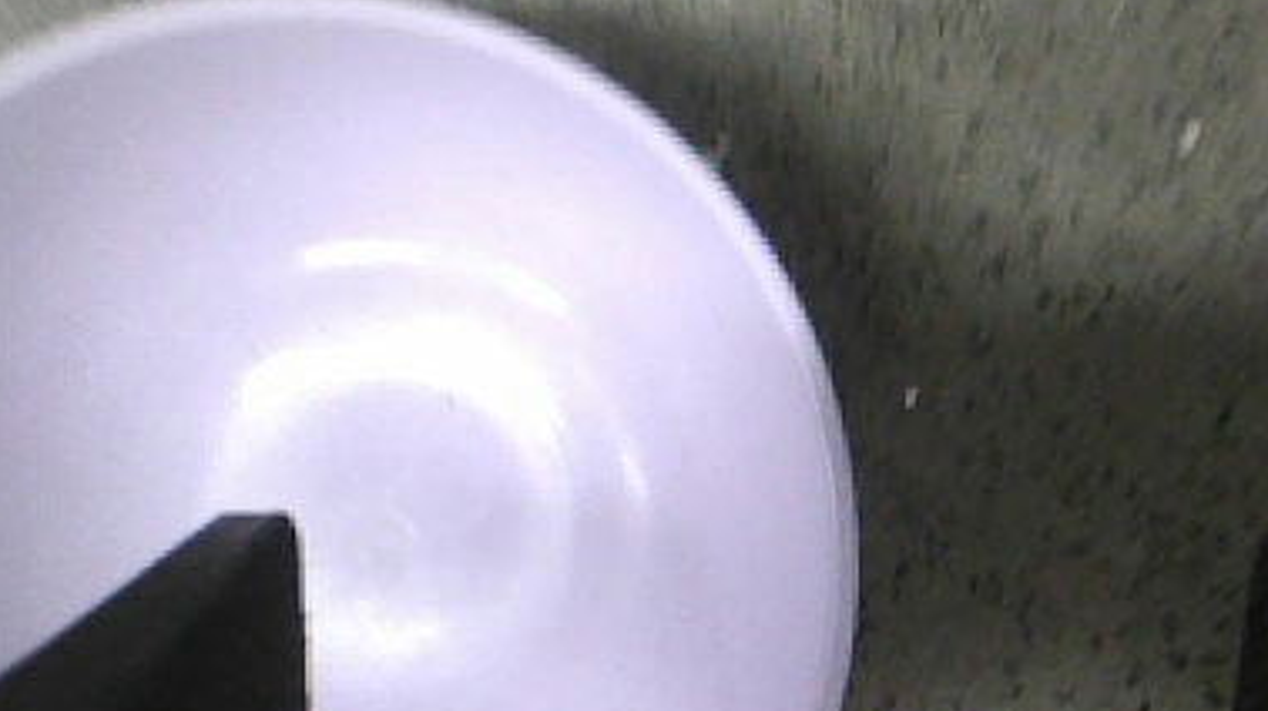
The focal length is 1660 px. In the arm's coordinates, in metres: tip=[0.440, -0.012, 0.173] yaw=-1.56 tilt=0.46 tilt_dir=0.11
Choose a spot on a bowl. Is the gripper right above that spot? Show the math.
Bowl: pixel (337, 259)
Going straight down, the gripper lands at: (805, 542)
Gap right in the image ~ -0.067 m
Gap up in the image ~ 0.033 m
Image right, in the arm's axes = (cos(yaw), sin(yaw)) = (cos(-1.56), sin(-1.56)) = (0.011, -1.000)
Image up, in the arm's axes = (-sin(yaw), cos(yaw)) = (1.000, 0.011)
Move = gap right * image right + gap up * image up = -0.067 * (0.011, -1.000) + 0.033 * (1.000, 0.011) = (0.032, 0.067) m
New position = tip + move = (0.440, -0.012) + (0.032, 0.067) = (0.472, 0.055) m
Length of the move = sqrt(0.032**2 + 0.067**2) = 0.074 m
Lined up (within 0.02 m)? 0.074 >= 0.02, so no
